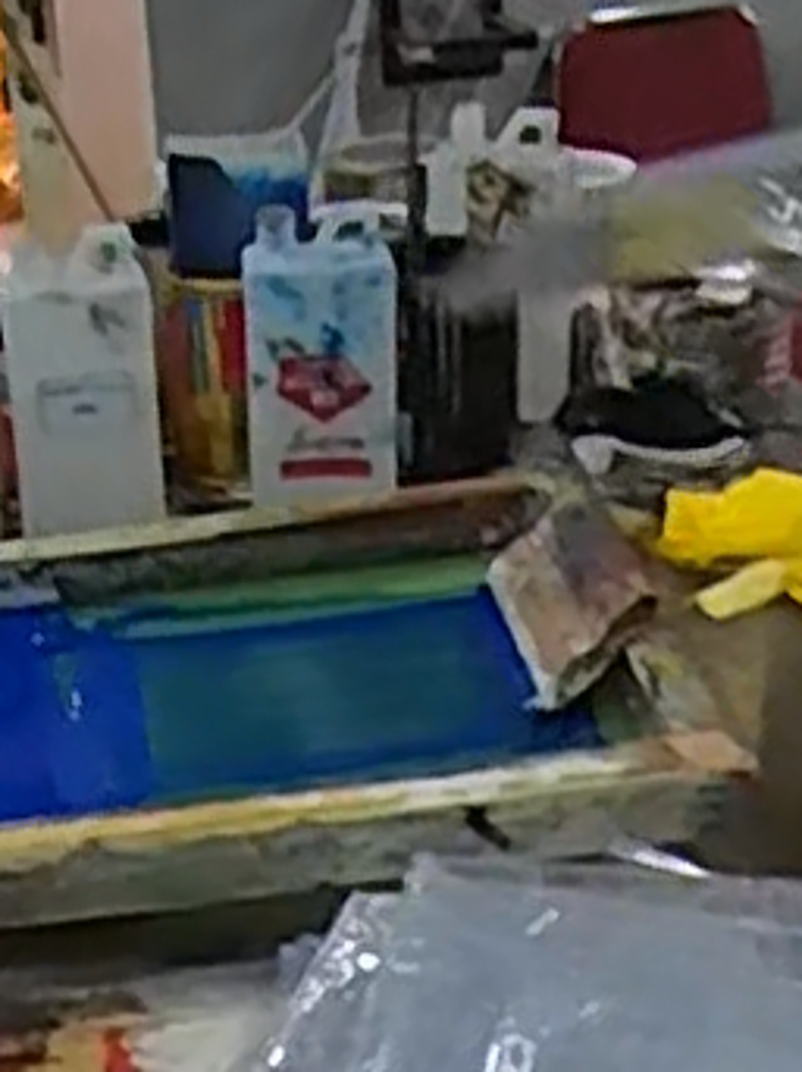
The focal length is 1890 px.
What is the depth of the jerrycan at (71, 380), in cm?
122.8
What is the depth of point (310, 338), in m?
1.187
